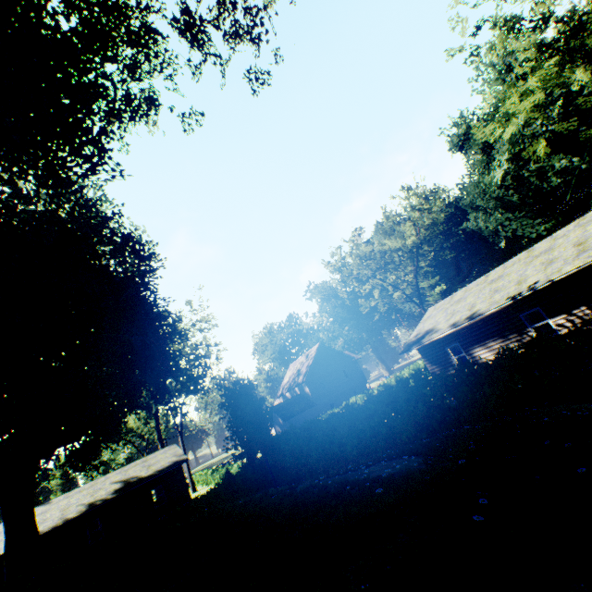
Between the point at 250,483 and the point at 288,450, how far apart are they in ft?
20.2

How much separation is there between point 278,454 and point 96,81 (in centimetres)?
2497

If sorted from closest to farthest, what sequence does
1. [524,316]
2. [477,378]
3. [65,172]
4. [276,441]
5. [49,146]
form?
[477,378] < [65,172] < [49,146] < [276,441] < [524,316]

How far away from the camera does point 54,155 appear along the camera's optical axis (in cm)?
1266

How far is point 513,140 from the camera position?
4394 cm

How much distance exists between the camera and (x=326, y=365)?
152 ft

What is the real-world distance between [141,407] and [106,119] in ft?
85.1

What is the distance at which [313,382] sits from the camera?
43.9m

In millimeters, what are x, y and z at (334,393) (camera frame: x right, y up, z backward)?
(5779, -14692, -44562)

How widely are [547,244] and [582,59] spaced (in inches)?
649

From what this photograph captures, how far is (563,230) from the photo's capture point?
17438 mm

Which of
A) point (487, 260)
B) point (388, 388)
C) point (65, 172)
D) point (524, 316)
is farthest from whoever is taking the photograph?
point (487, 260)

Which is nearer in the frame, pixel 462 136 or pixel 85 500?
pixel 85 500

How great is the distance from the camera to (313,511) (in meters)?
2.63

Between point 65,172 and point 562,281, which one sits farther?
point 562,281

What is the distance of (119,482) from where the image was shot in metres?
27.8

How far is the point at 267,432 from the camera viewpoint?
21266 millimetres

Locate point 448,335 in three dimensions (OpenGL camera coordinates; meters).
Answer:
(10.06, -2.60, -19.56)

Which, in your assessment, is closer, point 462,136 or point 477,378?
point 477,378

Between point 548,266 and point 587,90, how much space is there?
150ft

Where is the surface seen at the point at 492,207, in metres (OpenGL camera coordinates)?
(31.25, 14.05, -47.06)

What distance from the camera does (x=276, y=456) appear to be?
869 inches

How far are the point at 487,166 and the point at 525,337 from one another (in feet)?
178
